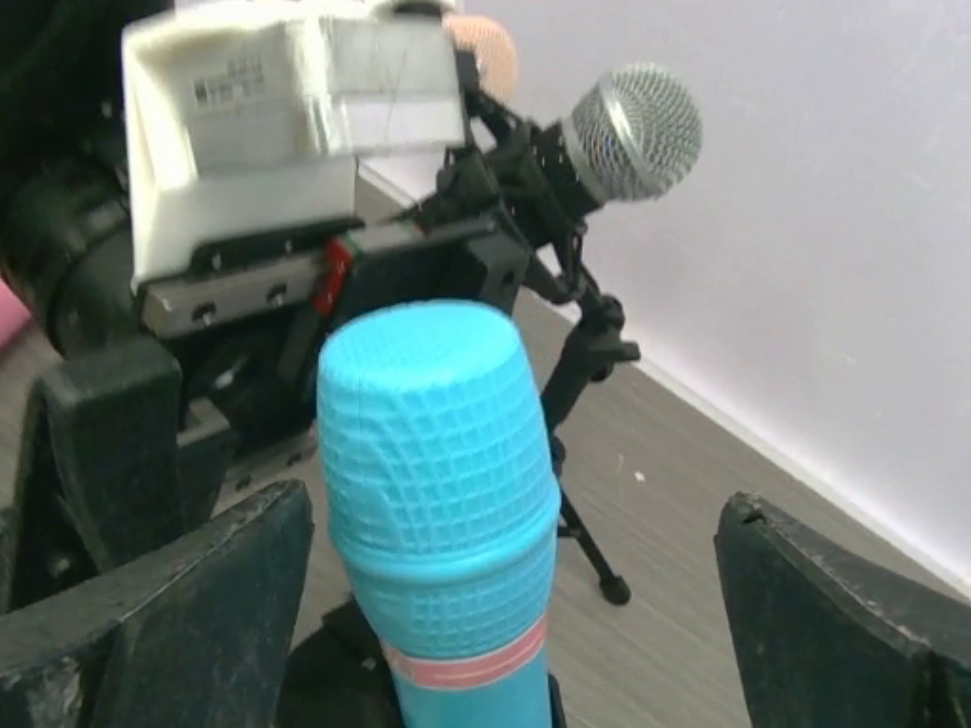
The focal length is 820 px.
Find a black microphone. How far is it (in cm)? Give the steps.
Location: (617, 152)
Endpoints: (528, 124), (583, 223)
Size in the image = √((583 − 528)² + (223 − 124)²) = 113 px
Physical size ≈ 4.5 cm
Depth = focal length × physical size / size in the image = 820 × 4.5 / 113 = 32.7 cm
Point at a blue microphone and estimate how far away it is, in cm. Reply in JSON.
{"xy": [433, 435], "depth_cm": 13.2}
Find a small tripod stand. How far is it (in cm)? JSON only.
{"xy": [594, 349], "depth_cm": 38.6}
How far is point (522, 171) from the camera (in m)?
0.317
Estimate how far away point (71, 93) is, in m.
0.195
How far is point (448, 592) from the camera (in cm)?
14.3
